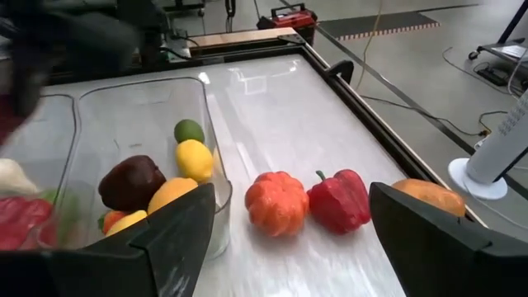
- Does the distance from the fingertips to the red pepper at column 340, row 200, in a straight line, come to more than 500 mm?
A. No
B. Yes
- A.
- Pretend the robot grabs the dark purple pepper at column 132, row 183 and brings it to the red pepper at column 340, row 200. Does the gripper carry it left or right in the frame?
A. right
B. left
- A.
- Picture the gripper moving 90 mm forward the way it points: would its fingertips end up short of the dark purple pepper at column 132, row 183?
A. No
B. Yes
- B.
